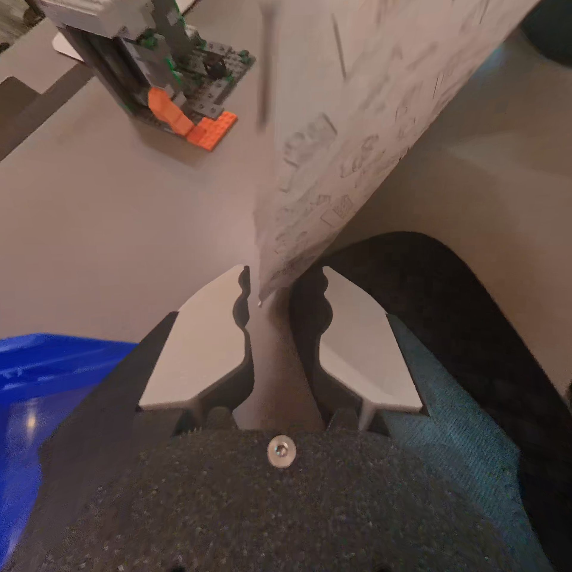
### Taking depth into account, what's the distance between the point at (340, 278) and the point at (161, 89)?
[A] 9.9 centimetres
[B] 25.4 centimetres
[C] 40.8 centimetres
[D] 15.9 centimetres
B

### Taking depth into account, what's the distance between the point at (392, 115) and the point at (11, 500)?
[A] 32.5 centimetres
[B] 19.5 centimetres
A

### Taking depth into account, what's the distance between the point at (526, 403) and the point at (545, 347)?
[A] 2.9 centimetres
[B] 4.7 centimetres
B

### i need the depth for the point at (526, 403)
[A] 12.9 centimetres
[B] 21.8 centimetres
A

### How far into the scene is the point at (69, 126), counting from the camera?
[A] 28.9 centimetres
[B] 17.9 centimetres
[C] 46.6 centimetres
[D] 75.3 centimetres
A

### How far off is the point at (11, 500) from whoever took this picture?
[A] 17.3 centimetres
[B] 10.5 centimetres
A

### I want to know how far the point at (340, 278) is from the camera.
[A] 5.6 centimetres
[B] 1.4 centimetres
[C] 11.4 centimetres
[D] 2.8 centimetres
C

